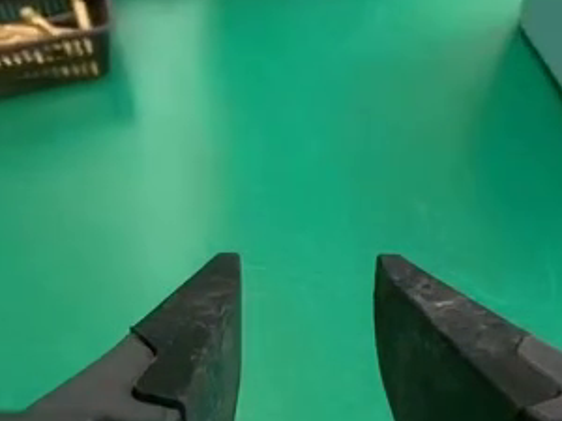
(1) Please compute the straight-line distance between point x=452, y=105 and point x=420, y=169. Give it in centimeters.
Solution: Close to 6.8 cm.
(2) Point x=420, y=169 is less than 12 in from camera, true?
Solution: No
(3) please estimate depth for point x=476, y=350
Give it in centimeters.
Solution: That's 7.3 cm.
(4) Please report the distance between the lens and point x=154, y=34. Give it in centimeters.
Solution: I'd estimate 48.4 cm.
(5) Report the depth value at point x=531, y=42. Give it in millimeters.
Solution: Point x=531, y=42 sits about 482 mm away.
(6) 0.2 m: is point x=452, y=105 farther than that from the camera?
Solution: Yes
